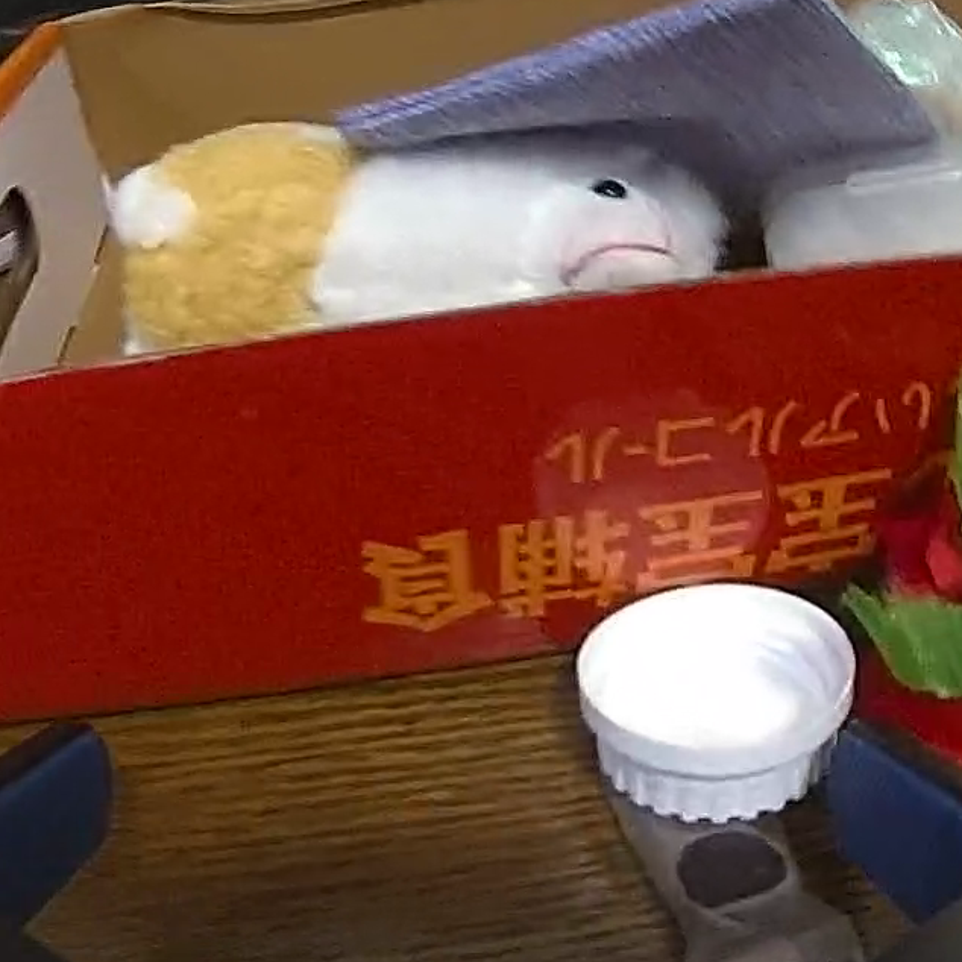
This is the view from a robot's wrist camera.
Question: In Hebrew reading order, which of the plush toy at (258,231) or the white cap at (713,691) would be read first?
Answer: The white cap.

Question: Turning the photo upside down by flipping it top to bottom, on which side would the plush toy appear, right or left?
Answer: Left.

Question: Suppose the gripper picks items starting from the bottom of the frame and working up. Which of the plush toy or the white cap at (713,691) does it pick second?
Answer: The plush toy.

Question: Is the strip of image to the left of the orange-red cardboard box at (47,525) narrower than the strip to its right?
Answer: Yes.

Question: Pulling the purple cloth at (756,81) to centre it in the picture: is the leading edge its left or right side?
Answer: Left.

